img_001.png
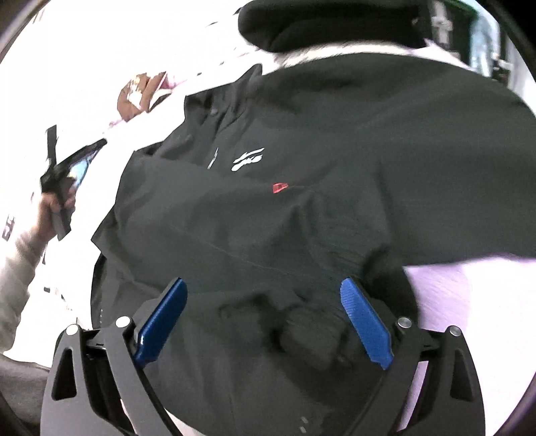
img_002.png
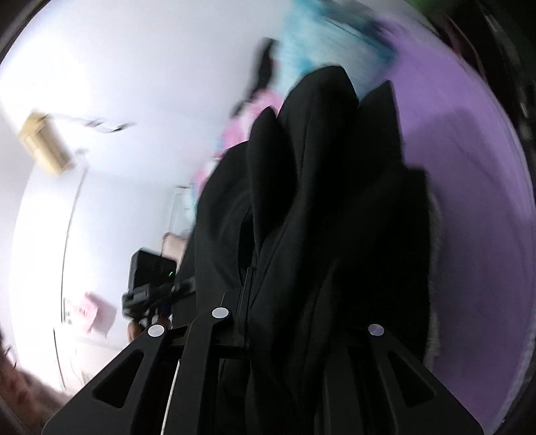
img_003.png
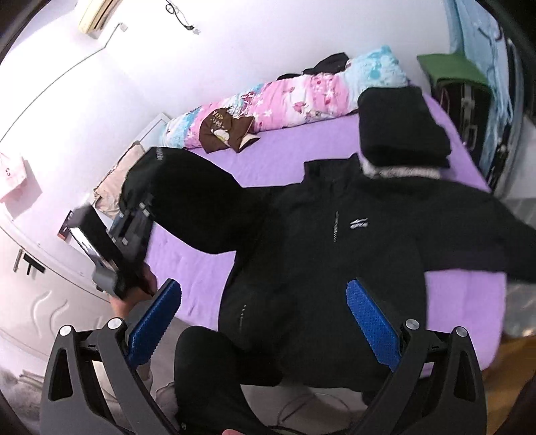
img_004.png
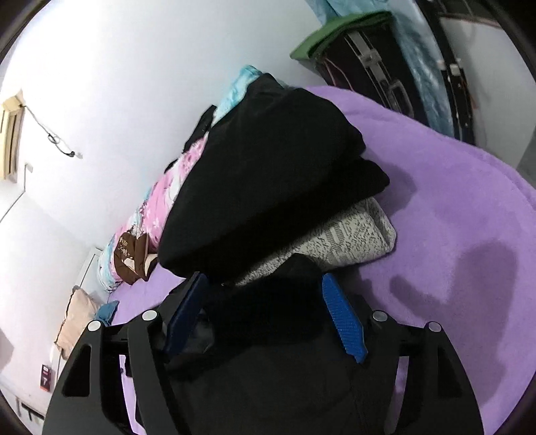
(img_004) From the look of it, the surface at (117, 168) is 1.089 m from the camera.
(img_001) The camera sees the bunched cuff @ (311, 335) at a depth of 0.134 m.
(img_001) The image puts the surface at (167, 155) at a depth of 0.374 m.
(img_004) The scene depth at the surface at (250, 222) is 0.168 m.
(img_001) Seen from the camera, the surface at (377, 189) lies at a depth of 0.144 m.
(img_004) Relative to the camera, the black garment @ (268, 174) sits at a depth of 0.151 m.
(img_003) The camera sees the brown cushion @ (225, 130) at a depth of 1.177 m.
